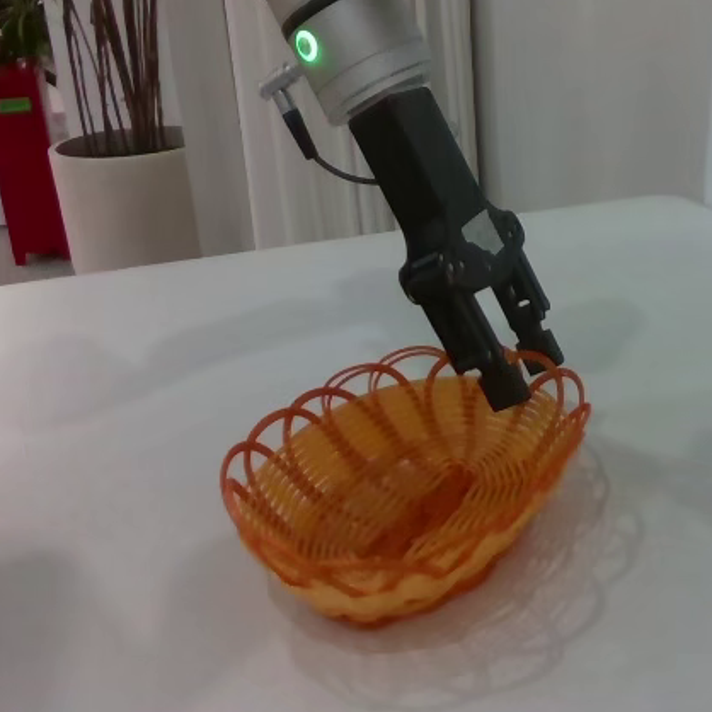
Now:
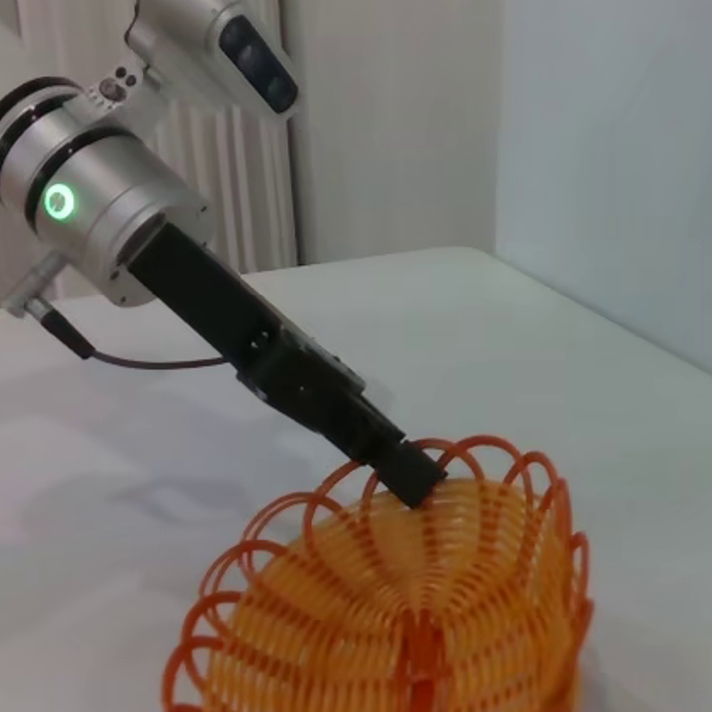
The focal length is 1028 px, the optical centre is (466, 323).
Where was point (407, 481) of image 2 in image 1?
moved
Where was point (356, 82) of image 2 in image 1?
[544, 31]
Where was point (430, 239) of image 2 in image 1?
[618, 189]
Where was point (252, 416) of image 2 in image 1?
hidden
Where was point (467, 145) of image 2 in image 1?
[661, 90]
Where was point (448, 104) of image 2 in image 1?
[642, 49]
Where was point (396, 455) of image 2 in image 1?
moved
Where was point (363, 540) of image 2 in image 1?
moved
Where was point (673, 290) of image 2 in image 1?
out of view
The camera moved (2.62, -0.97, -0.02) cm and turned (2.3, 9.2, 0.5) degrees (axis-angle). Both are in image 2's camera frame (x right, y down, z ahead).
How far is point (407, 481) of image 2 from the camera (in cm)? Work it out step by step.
Same point in image 1: it moved, so can't triangulate
Depth by eye ≈ 35.9 cm
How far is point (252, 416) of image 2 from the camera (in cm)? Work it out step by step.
Same point in image 1: hidden, so can't triangulate
Depth by eye ≈ 56.6 cm
